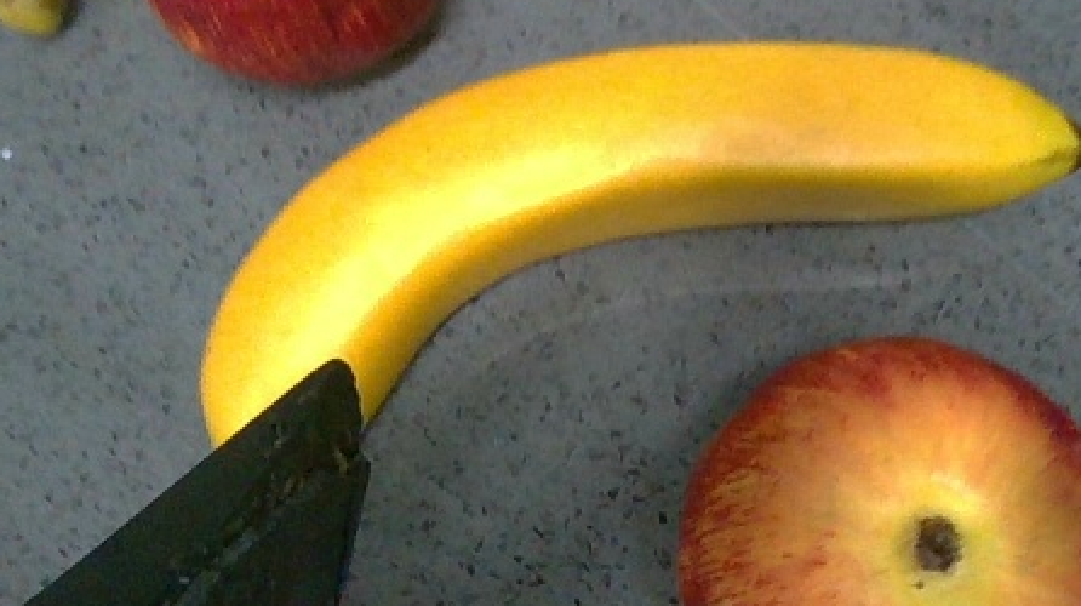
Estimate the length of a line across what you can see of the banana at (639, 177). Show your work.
Physical size: about 16.0 cm
Opposite edges: (215, 322), (974, 63)
Size in the image = sqrt((974 - 215)^2 + (322 - 63)^2) = 802 px
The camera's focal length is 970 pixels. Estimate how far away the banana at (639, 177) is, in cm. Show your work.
Depth = focal length * physical size / size in the image = 970 * 16.0 / 802 = 19.4 cm
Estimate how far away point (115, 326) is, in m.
0.214
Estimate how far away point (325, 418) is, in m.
0.087
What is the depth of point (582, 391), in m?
0.205
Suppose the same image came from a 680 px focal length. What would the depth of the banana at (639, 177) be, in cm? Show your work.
Depth = focal length * physical size / size in the image = 680 * 16.0 / 802 = 13.6 cm
